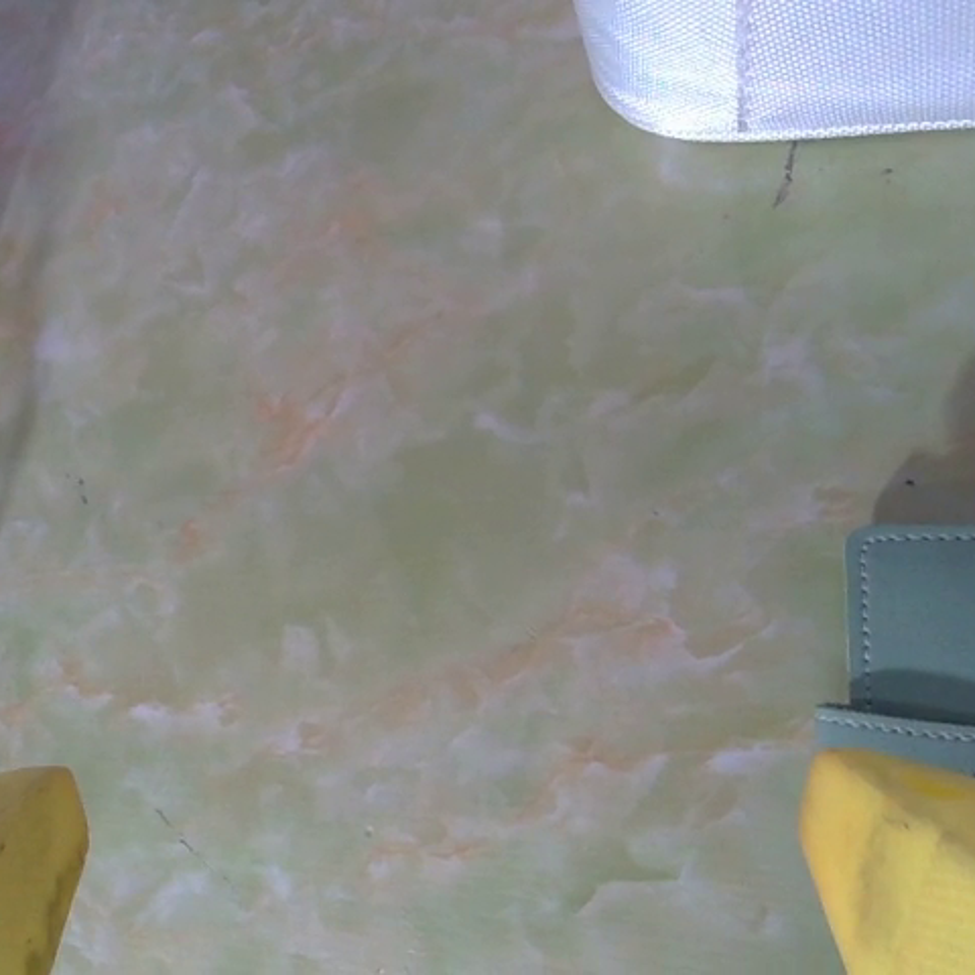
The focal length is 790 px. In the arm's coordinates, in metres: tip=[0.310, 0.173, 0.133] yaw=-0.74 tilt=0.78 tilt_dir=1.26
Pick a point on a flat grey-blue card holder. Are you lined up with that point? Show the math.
Flat grey-blue card holder: at (969, 620)
Going straight down, the gripper lands at: (623, 741)
Gap right in the picture ≈ 0.076 m
Gap up in the picture ≈ 0.023 m
Picture right, in the arm's axes = (cos(yaw), sin(yaw)) = (cos(-0.74), sin(-0.74)) = (0.738, -0.674)
Picture up, in the arm's axes = (-sin(yaw), cos(yaw)) = (0.674, 0.738)
Move = gap right × picture right + gap up × picture up = 0.076 × (0.738, -0.674) + 0.023 × (0.674, 0.738) = (0.072, -0.034) m
New position = tip + move = (0.310, 0.173) + (0.072, -0.034) = (0.382, 0.139) m
Length of the move = √(0.072² + (-0.034)²) = 0.080 m
Lined up (within 0.02 m)? 0.080 ≥ 0.02, so no
